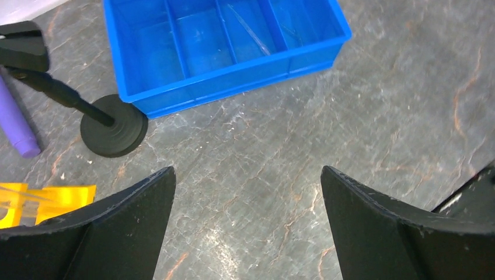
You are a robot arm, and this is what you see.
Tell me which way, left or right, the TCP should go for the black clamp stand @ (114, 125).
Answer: left
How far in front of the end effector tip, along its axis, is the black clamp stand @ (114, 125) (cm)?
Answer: 19.9
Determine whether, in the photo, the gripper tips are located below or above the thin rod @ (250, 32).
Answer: below
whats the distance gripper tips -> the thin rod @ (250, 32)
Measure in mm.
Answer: 380
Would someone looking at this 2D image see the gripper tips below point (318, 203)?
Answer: no
